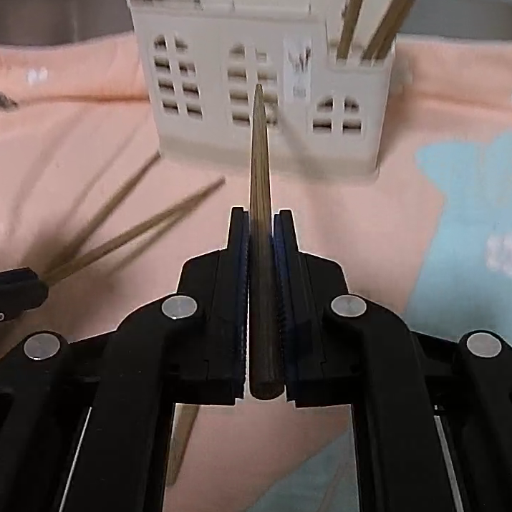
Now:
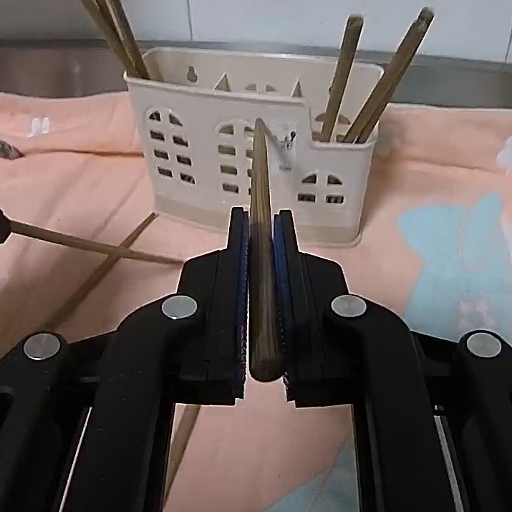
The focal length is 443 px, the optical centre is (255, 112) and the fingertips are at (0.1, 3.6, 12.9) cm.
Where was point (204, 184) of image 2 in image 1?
[212, 116]
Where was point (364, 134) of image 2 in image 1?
[382, 52]
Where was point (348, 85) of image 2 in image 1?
[361, 8]
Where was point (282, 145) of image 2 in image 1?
[297, 64]
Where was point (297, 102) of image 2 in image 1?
[311, 20]
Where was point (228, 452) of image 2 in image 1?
[243, 418]
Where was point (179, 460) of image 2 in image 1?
[184, 448]
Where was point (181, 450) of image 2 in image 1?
[185, 438]
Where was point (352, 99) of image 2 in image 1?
[366, 22]
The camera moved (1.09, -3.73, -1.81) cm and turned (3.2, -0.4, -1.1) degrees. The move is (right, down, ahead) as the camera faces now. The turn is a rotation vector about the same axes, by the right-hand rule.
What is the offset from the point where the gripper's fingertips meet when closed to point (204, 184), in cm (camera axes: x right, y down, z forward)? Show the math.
Match in image 1: (212, 116)
Lens distortion: small
Without the rotation = (212, 116) rotated by (-3.2, 0.4, 1.1) degrees = (215, 140)
Disparity in y = 140 − 184 = -44 px
Pixels from centre = 140 − 112 = 28 px
Depth = (focal length × move down − pixels from centre × move ahead) / disparity = (443 × (-3.73) − 28 × (-1.81)) / (-44) = (-1652.39 − (-50.68)) / (-44) = -1601.71 / (-44) = 36.4 cm
Right of the camera = (x − centre x) × depth / focal length = (204 − 255) × 36.4 / 443 = -4.2 cm
Down from the camera = (y − centre y) × depth / focal length = (184 − 112) × 36.4 / 443 = 5.9 cm
From the fingertips = (right, down, depth) − fingertips = (-4.2, 5.9, 36.4) − (0.1, 3.6, 12.9) = (-4.3, 2.3, 23.5) cm
If I closed now, would that point be between the fingertips? no
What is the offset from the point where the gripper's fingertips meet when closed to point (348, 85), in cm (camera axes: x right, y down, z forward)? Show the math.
Match in image 1: (361, 8)
Lens distortion: too large to triangulate
Depth ≈ 34.3 cm
Right of the camera = (x − centre x) × depth / focal length = (348 − 255) × 34.3 / 443 = 7.2 cm
Down from the camera = (y − centre y) × depth / focal length = (85 − 112) × 34.3 / 443 = -2.1 cm
From the fingertips = (right, down, depth) − fingertips = (7.2, -2.1, 34.3) − (0.1, 3.6, 12.9) = (7.1, -5.7, 21.4) cm
If I closed now, would that point be between the fingertips? no
